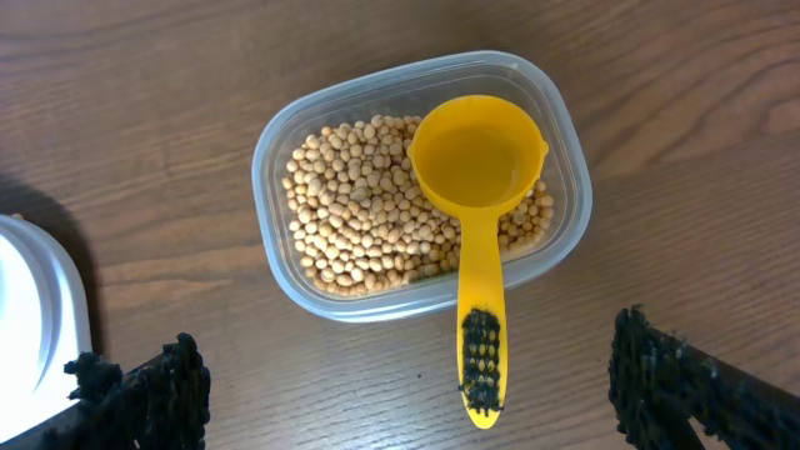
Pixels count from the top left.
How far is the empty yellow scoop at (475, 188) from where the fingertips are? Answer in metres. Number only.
0.129
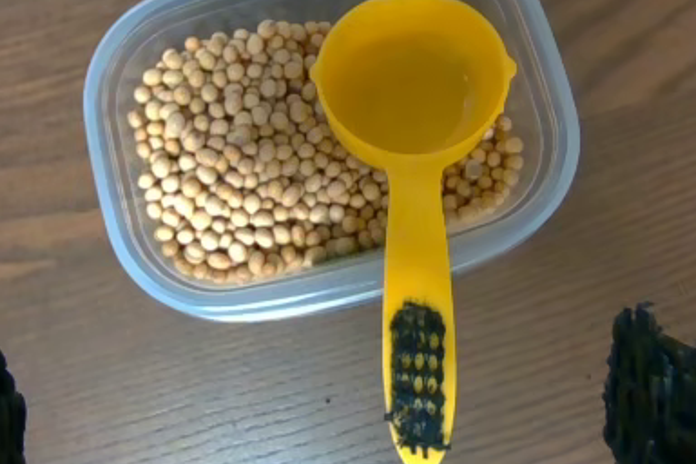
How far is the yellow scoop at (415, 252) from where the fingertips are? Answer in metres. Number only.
0.098
